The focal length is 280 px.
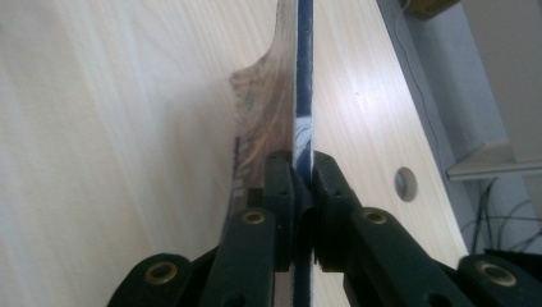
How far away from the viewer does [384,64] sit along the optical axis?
405 mm

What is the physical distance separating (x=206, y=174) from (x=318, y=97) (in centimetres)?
16.8

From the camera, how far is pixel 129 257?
0.691 feet

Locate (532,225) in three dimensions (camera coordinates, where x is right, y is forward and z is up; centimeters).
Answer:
(156.2, 164.8, -43.1)

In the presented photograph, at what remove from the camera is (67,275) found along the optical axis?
0.191 m

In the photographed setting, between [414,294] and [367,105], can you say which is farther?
[367,105]

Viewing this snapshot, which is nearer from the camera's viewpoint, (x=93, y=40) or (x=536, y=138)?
(x=93, y=40)

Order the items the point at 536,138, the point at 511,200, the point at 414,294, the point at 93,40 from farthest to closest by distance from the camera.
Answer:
the point at 511,200, the point at 536,138, the point at 93,40, the point at 414,294

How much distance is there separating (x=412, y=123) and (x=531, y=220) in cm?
188.6

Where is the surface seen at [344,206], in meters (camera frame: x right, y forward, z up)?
(0.020, 0.075, -0.014)

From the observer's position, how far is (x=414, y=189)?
1.300 ft

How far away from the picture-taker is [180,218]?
0.233 meters

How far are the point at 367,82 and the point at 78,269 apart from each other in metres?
0.373

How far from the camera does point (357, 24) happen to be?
0.391m

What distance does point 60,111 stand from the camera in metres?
0.210

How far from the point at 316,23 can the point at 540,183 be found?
1370 mm

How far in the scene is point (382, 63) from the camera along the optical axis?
404mm

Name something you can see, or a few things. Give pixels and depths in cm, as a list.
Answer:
- pages (301, 77): 9.5 cm
